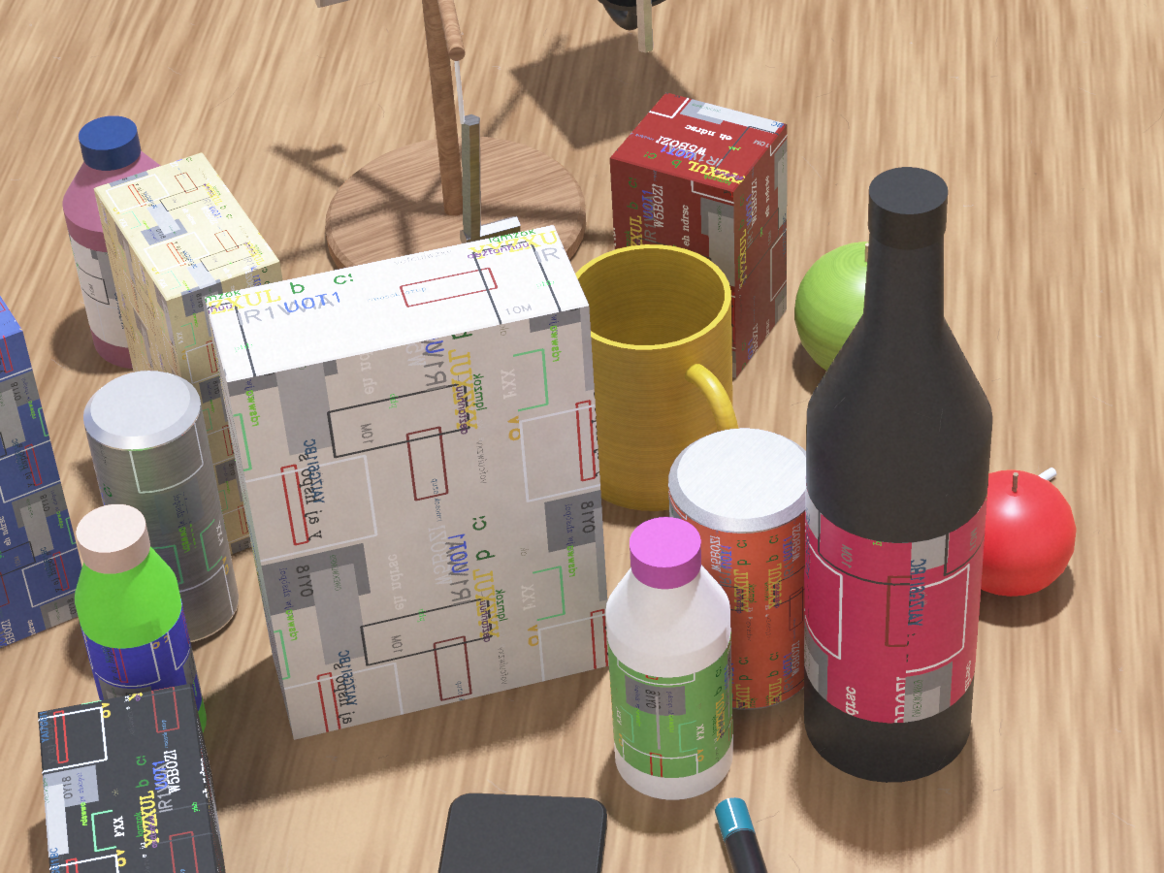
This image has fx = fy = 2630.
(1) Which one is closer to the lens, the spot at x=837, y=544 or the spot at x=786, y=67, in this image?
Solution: spot at x=837, y=544
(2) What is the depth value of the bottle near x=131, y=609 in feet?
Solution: 3.8
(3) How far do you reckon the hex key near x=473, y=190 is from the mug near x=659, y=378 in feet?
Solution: 0.4
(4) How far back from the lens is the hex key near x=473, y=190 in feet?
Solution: 4.2
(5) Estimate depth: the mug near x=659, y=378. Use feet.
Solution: 4.1
